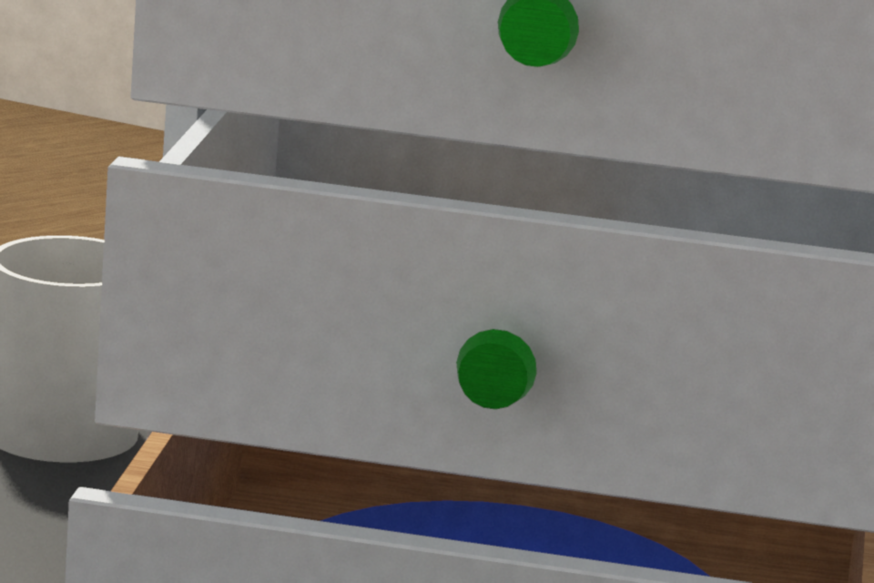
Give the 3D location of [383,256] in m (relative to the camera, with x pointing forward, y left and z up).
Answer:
(1.043, 0.018, 0.012)

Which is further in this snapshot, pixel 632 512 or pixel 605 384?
pixel 632 512

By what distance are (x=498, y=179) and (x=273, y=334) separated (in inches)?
10.38

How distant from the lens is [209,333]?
1062 millimetres

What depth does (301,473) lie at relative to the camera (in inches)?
52.09

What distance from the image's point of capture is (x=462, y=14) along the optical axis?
104.0 cm

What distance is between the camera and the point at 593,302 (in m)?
1.04

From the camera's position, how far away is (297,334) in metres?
1.06

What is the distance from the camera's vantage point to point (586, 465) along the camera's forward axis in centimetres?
105.5

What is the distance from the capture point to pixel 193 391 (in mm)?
1070

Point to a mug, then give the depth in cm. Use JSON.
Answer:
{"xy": [53, 351], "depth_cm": 135.7}

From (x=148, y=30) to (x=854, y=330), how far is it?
0.880 ft

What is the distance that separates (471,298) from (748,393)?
3.99 inches

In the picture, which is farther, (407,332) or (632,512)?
(632,512)

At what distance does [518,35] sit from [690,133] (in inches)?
2.93

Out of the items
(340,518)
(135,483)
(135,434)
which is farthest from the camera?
(135,434)

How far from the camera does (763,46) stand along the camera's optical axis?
1027mm

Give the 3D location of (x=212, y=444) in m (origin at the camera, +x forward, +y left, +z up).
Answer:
(1.253, 0.094, -0.064)
